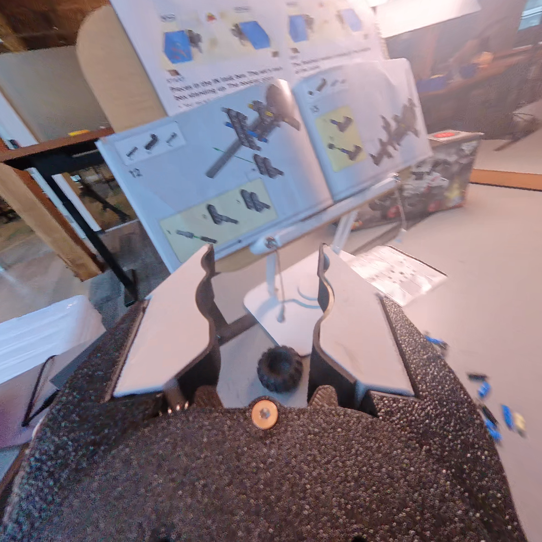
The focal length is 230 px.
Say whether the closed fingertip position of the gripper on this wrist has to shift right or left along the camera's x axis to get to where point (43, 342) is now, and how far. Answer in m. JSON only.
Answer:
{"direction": "left", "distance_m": 0.831}

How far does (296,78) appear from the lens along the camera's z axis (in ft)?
0.79

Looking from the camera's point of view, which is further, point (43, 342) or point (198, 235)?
point (43, 342)

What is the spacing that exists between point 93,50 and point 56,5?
477.6 cm

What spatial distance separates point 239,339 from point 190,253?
0.598ft

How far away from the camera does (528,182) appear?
494 mm

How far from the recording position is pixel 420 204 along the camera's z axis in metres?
0.49

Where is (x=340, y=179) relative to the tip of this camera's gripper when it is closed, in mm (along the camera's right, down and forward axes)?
(77, -88, 101)

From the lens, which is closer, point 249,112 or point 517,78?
point 249,112

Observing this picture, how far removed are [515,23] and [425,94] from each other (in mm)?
531

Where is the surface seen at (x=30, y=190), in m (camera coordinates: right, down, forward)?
(-1.771, -0.594, 1.671)

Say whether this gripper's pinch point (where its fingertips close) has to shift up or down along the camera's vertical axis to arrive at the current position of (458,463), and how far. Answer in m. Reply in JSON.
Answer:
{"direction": "down", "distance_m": 0.055}

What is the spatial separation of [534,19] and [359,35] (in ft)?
5.43

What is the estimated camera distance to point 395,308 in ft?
0.29

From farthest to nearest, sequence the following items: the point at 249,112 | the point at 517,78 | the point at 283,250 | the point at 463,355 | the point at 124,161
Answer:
the point at 517,78 > the point at 283,250 > the point at 463,355 > the point at 249,112 > the point at 124,161

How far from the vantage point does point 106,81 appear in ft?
0.60

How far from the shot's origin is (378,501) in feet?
0.13

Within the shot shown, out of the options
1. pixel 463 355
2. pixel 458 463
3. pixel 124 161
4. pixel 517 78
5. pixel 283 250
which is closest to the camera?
pixel 458 463

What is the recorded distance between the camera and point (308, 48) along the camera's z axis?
0.24 meters

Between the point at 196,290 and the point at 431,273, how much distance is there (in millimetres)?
396

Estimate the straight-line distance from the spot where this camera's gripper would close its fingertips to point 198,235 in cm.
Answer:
9.1

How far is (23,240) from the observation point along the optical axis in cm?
358.2

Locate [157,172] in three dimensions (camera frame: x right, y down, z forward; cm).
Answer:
(-9.8, -8.5, 19.6)

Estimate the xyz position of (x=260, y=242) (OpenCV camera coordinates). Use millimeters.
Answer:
(-10, -28, 223)

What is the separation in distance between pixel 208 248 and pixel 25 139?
381.1 centimetres

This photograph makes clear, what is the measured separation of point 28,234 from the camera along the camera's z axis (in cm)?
379.2
